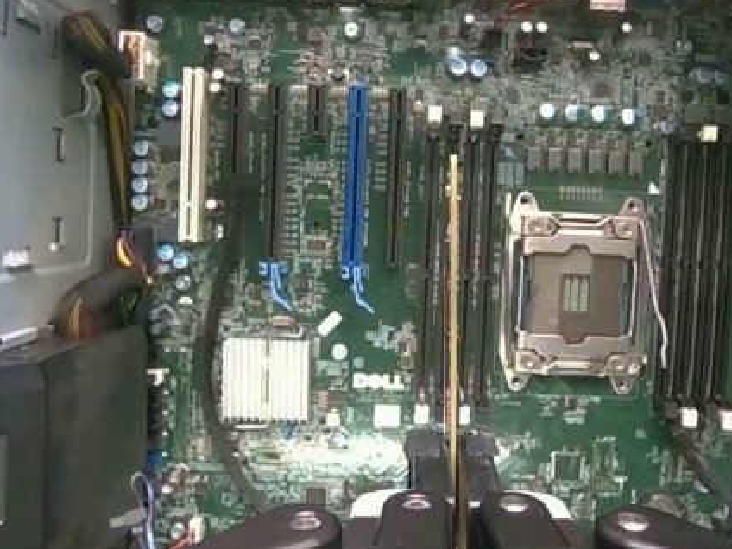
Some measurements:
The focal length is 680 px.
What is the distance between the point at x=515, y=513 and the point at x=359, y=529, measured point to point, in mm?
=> About 25 mm, straight-line.
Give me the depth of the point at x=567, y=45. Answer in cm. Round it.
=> Roughly 34 cm from the viewpoint.
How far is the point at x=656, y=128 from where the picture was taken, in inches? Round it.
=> I'd say 13 in.
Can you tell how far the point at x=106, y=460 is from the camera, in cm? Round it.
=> I'd say 30 cm.
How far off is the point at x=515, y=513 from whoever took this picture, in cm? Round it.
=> 11 cm from the camera.
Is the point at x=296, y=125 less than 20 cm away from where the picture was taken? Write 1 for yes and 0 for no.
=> 0
